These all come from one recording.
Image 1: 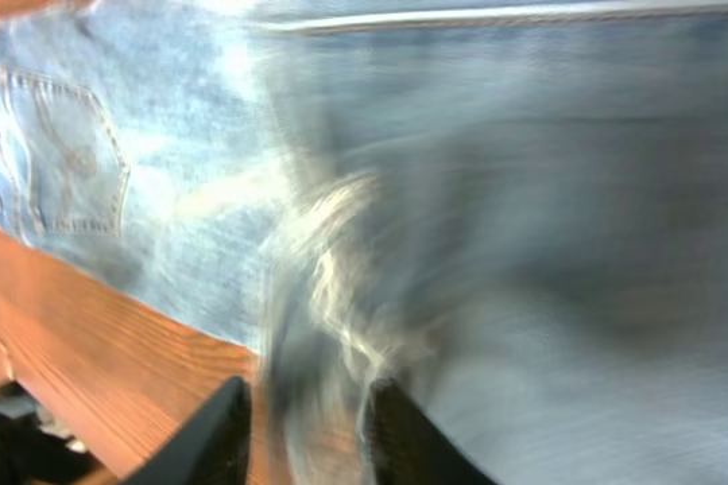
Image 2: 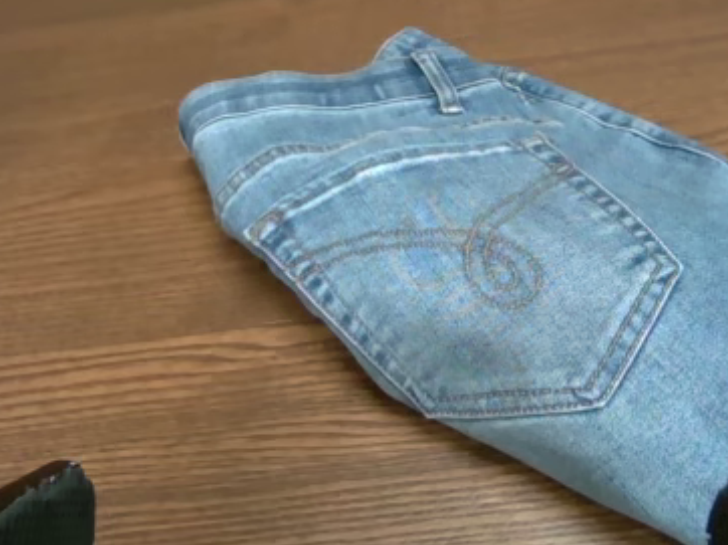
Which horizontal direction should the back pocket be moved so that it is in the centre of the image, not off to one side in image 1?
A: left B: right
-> B
